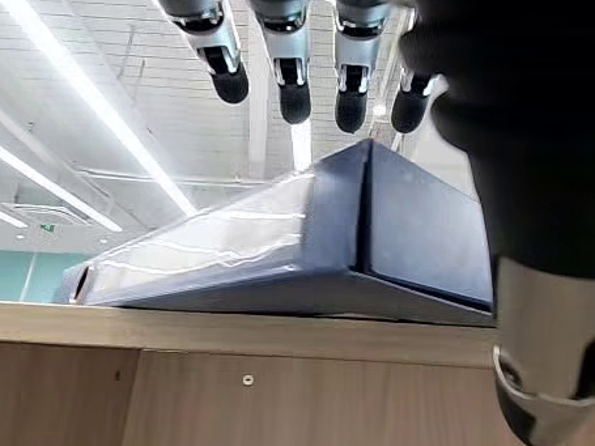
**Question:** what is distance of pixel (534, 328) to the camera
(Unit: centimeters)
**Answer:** about 7.6cm

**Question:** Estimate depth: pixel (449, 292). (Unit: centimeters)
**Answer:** about 16.8cm

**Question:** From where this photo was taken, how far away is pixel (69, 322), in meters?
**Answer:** about 0.227m

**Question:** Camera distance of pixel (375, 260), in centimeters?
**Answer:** about 14.0cm

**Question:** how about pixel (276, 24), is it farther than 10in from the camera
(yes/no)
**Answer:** no

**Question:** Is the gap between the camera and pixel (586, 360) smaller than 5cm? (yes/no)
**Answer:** no

